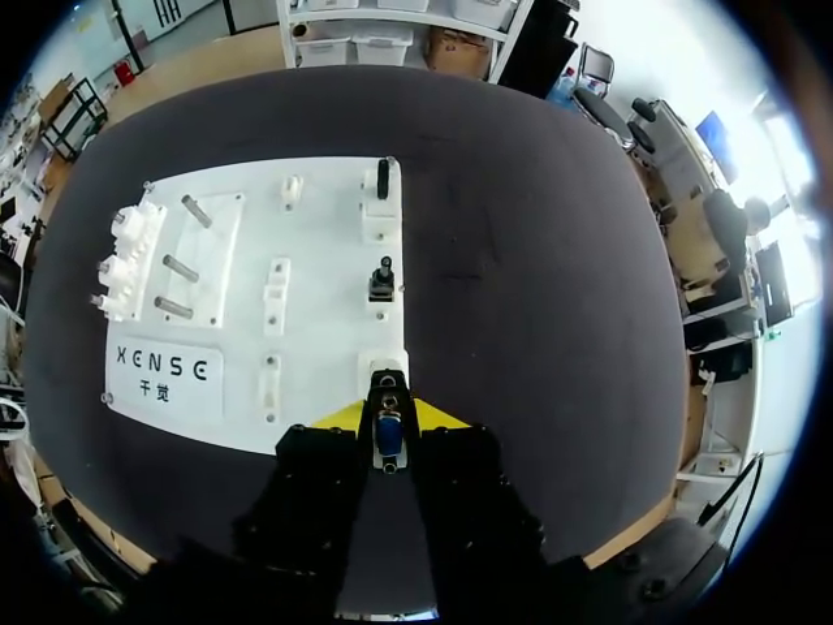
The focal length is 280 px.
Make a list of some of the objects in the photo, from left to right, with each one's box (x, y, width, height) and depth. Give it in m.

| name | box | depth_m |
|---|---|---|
| white board | [104, 158, 303, 296] | 0.193 |
| metal peg | [154, 297, 40, 22] | 0.149 |
| metal peg | [163, 254, 36, 29] | 0.138 |
| metal peg | [181, 194, 31, 34] | 0.154 |
| white plastic block | [258, 353, 23, 74] | 0.175 |
| white plastic block | [281, 174, 22, 37] | 0.199 |
| white plastic block | [361, 159, 41, 86] | 0.195 |
| black connector | [368, 257, 26, 45] | 0.174 |

